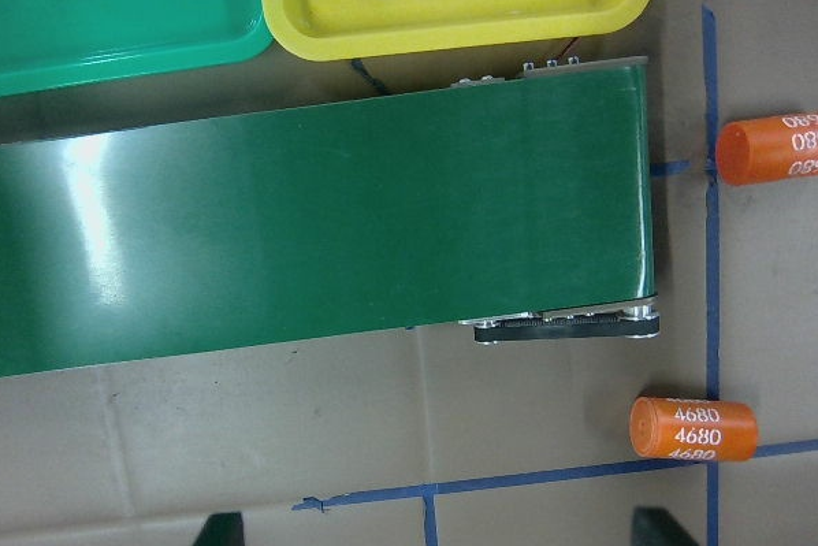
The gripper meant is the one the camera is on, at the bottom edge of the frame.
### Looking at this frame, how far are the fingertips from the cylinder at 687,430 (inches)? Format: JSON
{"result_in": 15.3}

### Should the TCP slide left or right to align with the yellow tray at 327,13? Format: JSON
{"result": "left"}

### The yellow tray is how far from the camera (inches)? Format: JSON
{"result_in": 17.7}

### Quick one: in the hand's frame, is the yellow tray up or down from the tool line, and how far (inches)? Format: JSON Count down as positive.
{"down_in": -9.1}

